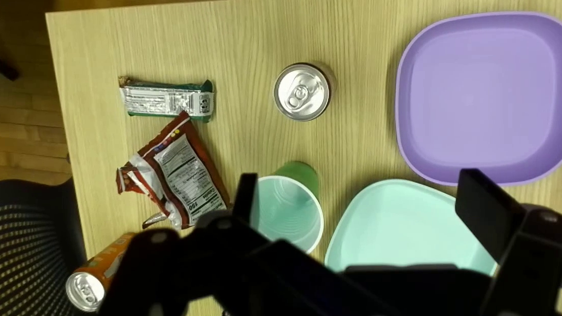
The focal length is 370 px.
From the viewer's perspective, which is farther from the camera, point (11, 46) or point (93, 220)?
point (11, 46)

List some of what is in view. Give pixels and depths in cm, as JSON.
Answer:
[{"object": "purple plate", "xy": [488, 97], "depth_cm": 41.2}, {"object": "turquoise plate", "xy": [396, 223], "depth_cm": 47.0}, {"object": "green cup", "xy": [287, 214], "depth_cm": 46.8}, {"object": "Dr Pepper can", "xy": [301, 92], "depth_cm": 35.1}, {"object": "crumpled red-brown packet", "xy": [191, 178], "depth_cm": 46.4}, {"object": "orange can", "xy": [104, 262], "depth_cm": 47.9}]

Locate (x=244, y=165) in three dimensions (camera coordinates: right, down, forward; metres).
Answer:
(-0.049, 0.010, 0.494)

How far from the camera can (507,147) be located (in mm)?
421

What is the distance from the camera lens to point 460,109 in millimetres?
421

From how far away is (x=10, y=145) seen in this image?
1459 millimetres

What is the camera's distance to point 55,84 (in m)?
1.35

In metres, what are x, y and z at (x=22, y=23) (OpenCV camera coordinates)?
(-0.919, -0.479, 1.320)

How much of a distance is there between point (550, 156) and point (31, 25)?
1.56 m

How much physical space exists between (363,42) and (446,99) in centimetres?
11.6

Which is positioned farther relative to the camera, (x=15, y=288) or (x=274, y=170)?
(x=15, y=288)

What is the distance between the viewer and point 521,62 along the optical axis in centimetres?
39.5

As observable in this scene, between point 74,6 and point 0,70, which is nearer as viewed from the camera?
point 74,6

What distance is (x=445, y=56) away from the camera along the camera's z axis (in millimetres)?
409

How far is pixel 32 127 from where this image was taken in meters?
1.42

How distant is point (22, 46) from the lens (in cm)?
134.2

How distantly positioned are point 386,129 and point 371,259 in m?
0.17

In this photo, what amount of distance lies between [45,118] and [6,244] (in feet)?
2.71
